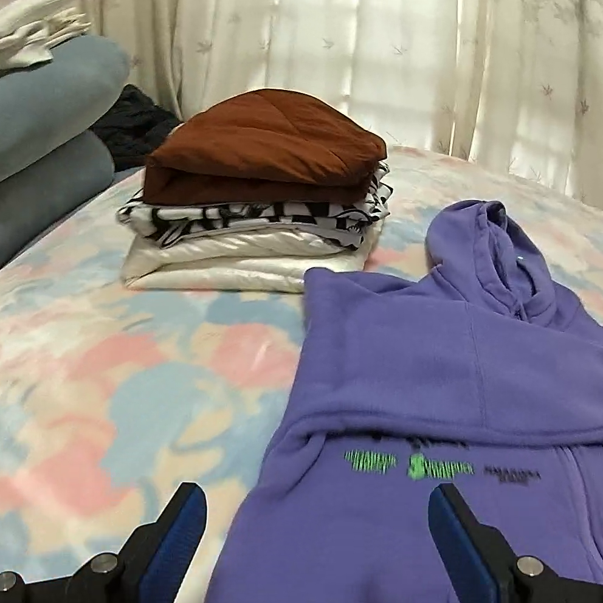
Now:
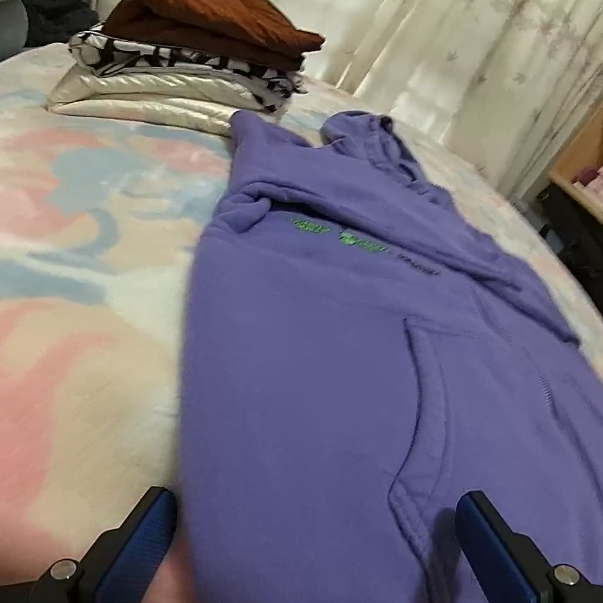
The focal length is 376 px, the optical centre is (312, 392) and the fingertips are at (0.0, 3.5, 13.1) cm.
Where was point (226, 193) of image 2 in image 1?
[278, 430]
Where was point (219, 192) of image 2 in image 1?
[273, 426]
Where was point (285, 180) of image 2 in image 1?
[341, 402]
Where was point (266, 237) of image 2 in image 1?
[314, 495]
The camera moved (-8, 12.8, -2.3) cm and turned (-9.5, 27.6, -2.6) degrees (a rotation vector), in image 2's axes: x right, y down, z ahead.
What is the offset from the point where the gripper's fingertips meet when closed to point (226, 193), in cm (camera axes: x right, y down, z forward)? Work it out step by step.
Match in image 1: (278, 430)
Lens distortion: too large to triangulate
Estimated depth ~ 23.5 cm
Right of the camera ~ -6.1 cm
Down from the camera ~ -14.1 cm
Offset = (right, down, depth) - fingertips = (-6.1, -14.1, 23.5) - (0.0, 3.5, 13.1) = (-6.1, -17.6, 10.4) cm
If I closed now, would that point be between the fingertips? no
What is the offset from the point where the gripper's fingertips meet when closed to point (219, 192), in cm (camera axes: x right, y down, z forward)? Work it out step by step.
Match in image 1: (273, 426)
Lens distortion: too large to triangulate
Estimated depth ~ 25.5 cm
Right of the camera ~ -7.2 cm
Down from the camera ~ -15.5 cm
Offset = (right, down, depth) - fingertips = (-7.2, -15.5, 25.5) - (0.0, 3.5, 13.1) = (-7.2, -19.0, 12.4) cm
If I closed now, would that point be between the fingertips? no
